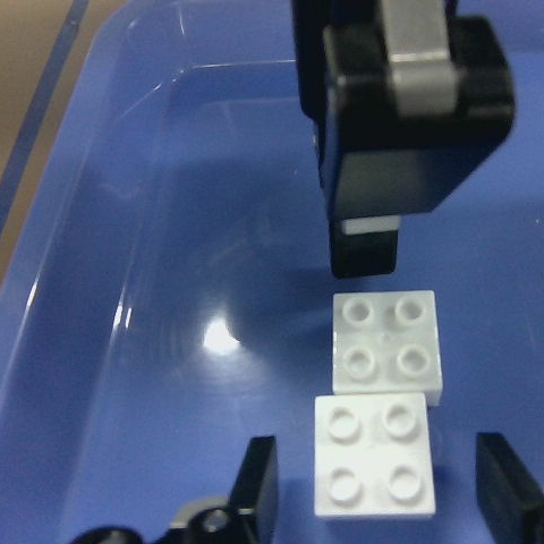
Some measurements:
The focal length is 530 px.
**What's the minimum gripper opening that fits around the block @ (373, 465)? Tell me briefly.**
Somewhere near 3.2 centimeters.

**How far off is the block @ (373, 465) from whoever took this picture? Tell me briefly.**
Maybe 14.4 centimeters.

